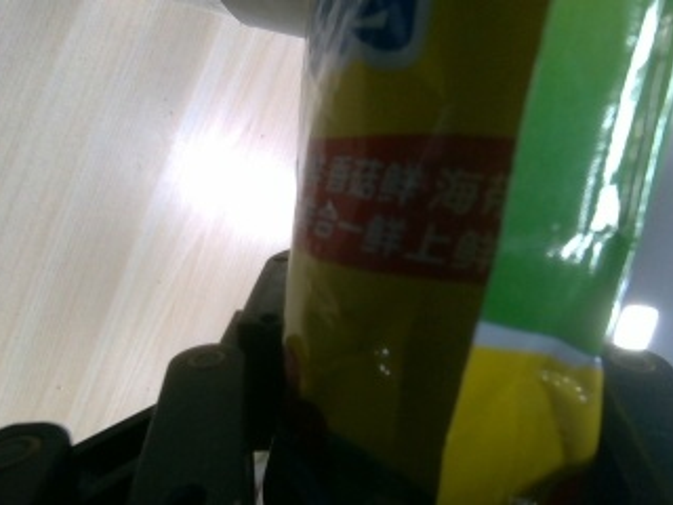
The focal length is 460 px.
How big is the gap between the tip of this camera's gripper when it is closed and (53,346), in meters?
0.199

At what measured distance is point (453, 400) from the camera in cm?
5.6

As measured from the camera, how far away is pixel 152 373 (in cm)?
33.5

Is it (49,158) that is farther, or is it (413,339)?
(49,158)

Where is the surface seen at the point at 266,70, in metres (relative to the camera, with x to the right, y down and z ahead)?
(-0.050, -0.131, 0.330)

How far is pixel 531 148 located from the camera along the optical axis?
0.049 m

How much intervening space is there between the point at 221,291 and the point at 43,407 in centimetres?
17.1

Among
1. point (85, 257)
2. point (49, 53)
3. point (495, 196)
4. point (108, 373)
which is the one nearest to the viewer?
point (495, 196)

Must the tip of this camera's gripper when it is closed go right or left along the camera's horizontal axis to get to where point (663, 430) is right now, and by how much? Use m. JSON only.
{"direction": "right", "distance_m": 0.031}

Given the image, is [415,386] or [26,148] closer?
[415,386]

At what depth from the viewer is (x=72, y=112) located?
194mm

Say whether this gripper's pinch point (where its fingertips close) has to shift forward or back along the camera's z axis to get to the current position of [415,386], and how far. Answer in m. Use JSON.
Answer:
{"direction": "back", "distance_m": 0.055}

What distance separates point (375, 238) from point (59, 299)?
21.9 cm

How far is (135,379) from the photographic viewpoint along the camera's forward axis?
315 mm

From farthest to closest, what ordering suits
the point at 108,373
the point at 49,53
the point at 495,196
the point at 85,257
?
the point at 108,373 → the point at 85,257 → the point at 49,53 → the point at 495,196

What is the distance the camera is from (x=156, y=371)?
0.340 m

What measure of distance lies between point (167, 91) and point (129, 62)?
0.032 meters

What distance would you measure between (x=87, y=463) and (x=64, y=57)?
172 mm

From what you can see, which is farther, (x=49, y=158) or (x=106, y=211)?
(x=106, y=211)

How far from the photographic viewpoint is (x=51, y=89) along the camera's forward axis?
181 mm

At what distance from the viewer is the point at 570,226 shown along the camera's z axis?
0.052 metres

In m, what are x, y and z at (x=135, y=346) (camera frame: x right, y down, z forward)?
(-0.130, 0.061, 0.300)

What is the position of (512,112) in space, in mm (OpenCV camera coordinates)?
(19, -15, 48)

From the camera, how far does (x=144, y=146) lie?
242mm

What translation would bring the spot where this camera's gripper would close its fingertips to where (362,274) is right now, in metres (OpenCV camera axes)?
(-0.008, -0.004, -0.055)

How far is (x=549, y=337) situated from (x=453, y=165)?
0.081 ft

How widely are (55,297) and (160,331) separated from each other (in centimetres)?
10.8
